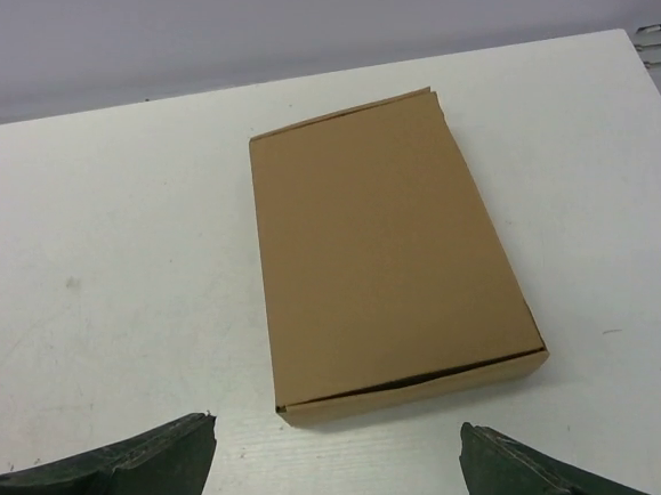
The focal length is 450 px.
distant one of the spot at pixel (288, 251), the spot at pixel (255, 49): the spot at pixel (255, 49)
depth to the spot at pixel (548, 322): 14.0 inches
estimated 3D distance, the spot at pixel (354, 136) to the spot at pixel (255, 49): 10.0 inches
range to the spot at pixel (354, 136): 15.4 inches
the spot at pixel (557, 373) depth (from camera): 13.2 inches
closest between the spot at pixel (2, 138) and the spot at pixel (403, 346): the spot at pixel (403, 346)
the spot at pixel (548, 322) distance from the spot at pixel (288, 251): 8.5 inches
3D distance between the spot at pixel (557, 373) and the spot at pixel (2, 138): 26.1 inches
